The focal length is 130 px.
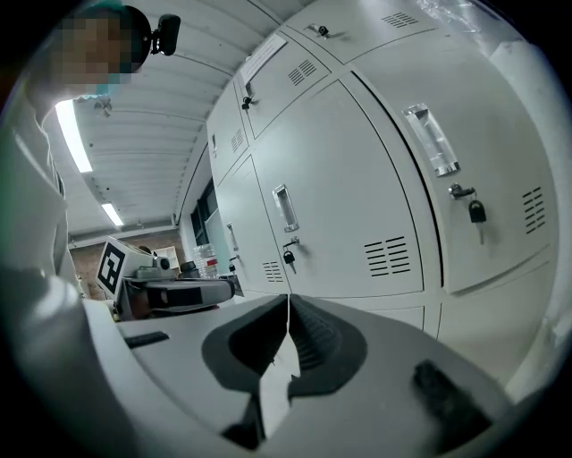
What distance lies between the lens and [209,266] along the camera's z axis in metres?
1.360

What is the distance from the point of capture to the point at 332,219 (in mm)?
241

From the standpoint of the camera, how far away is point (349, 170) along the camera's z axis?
20.7 centimetres

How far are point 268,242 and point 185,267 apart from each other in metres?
2.880

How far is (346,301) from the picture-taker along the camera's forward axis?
244mm

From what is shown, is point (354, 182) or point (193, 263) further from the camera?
point (193, 263)

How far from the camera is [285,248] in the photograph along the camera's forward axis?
329 millimetres

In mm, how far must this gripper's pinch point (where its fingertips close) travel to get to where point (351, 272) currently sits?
180

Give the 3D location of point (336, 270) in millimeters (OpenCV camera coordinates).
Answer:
(96, 85, 250)

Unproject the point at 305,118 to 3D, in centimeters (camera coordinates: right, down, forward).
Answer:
(3.8, -23.3, 24.2)

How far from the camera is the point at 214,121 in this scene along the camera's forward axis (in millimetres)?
524

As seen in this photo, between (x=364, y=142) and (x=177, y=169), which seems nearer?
(x=364, y=142)

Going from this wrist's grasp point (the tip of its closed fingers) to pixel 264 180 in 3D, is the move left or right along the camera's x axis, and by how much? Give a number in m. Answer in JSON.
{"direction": "left", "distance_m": 0.052}

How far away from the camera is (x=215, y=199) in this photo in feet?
8.471

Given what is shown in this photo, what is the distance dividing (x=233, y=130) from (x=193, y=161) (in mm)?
2327

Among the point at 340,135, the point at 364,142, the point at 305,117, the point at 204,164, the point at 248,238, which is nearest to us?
the point at 364,142

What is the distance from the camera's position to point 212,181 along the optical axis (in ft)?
8.283

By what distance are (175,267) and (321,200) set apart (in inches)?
190.37

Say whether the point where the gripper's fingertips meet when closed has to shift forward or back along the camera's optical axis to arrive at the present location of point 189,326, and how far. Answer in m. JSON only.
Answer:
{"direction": "back", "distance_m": 0.061}

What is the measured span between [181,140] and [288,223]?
2549 millimetres

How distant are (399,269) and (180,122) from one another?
2.549 meters

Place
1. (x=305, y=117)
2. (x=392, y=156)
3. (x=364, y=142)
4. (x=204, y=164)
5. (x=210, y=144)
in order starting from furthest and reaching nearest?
(x=204, y=164), (x=210, y=144), (x=305, y=117), (x=364, y=142), (x=392, y=156)

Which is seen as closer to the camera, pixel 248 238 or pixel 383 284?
pixel 383 284

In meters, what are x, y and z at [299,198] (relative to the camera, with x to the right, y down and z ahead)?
(0.026, -0.062, 0.281)

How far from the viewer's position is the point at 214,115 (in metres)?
0.531

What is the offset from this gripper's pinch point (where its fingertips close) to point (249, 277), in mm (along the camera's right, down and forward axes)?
(-129, 130, 357)

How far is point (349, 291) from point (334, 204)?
0.559ft
